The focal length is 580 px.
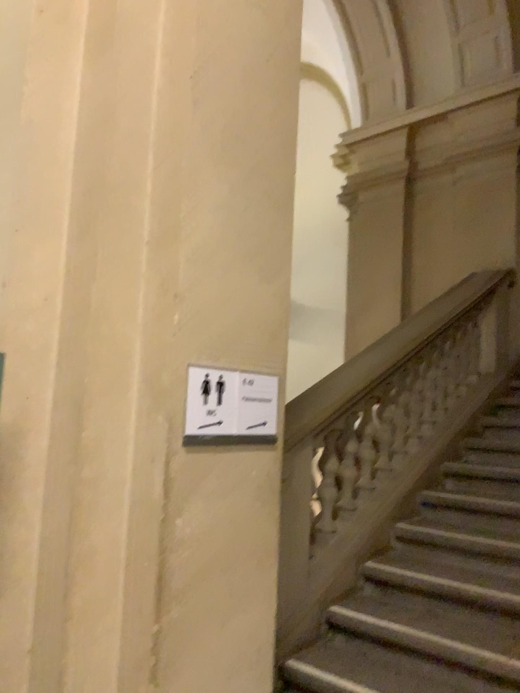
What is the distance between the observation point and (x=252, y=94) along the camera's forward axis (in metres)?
2.02

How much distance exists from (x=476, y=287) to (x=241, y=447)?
128 inches

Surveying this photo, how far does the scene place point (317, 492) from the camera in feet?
9.77

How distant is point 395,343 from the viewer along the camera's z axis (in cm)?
381

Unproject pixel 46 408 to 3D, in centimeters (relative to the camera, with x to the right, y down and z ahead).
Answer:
(-64, 19, 174)

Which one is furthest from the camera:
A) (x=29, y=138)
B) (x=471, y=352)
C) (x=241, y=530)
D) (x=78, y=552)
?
(x=471, y=352)

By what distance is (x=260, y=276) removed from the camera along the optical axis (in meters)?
2.01

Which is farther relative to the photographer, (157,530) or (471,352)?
(471,352)

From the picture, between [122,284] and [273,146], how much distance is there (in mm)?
779

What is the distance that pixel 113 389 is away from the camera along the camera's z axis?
1.73 metres

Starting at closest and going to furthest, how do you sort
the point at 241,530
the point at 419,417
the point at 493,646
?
the point at 241,530 < the point at 493,646 < the point at 419,417

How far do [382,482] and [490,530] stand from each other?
0.67 m

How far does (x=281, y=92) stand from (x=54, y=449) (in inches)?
58.3

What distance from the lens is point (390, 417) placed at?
3.71 meters

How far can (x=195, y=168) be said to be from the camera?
1801 mm

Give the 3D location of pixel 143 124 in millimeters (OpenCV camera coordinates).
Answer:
(-374, -699, 1846)

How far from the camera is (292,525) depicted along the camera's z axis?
8.79 ft

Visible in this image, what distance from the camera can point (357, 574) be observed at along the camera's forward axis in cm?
302

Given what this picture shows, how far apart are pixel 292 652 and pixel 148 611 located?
1.23m

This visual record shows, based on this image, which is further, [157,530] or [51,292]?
[51,292]

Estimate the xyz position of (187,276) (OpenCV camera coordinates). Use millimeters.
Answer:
(-224, -207, 1755)

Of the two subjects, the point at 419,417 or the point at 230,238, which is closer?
the point at 230,238

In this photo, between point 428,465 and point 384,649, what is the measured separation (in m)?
1.35
